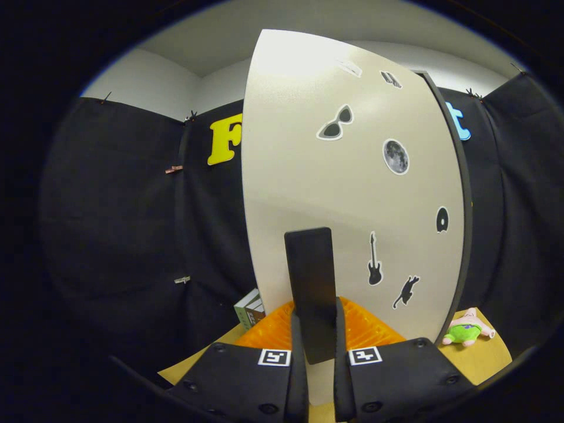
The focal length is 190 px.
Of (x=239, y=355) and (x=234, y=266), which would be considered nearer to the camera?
(x=239, y=355)

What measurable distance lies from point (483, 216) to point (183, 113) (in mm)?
1921

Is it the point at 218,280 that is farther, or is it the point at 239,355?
the point at 218,280

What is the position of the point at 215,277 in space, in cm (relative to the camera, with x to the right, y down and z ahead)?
(-39.5, 41.8, 99.7)

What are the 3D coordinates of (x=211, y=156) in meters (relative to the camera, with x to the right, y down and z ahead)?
(-0.399, -0.344, 0.983)

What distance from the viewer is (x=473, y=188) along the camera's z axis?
58.9cm

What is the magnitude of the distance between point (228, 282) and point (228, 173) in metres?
0.677

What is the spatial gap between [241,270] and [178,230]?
43.2 cm

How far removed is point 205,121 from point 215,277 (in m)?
1.036

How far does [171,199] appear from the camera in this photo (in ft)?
3.152

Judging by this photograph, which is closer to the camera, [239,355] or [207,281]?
[239,355]

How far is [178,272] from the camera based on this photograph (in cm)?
92.1

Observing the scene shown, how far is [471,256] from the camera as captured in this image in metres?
0.605

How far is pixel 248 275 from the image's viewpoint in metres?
0.956

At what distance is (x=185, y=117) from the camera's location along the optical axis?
101.4 centimetres

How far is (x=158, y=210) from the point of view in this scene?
0.880 meters

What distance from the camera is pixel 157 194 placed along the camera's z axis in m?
0.879

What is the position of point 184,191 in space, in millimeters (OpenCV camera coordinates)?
(-550, -131, 980)

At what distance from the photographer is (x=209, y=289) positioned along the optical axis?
98.6cm

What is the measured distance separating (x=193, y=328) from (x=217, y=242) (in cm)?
64.7

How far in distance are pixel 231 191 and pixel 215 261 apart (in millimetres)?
439
